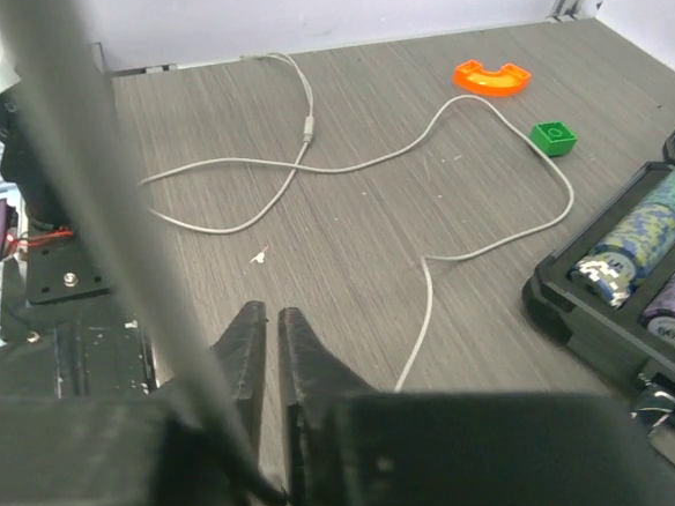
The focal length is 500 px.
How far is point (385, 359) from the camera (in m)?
0.367
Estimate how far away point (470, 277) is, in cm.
41.8
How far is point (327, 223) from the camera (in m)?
0.454
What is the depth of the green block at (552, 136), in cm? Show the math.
True size ≈ 4.2 cm
Edges: (537, 124), (569, 151)
Size in the image = √((569 - 537)² + (151 - 124)²) = 42 px
Depth = focal length · true size / size in the image = 500 · 4.2 / 42 = 50.0 cm
